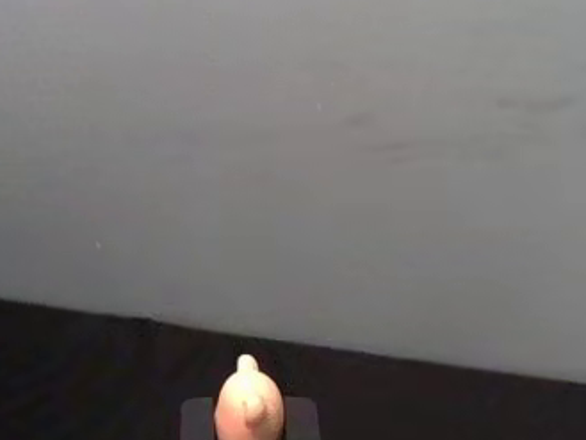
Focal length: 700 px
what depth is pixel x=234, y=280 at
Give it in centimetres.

57.2 cm

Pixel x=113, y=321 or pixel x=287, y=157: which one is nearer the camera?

pixel x=287, y=157

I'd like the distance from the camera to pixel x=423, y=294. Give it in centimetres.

48.9 cm

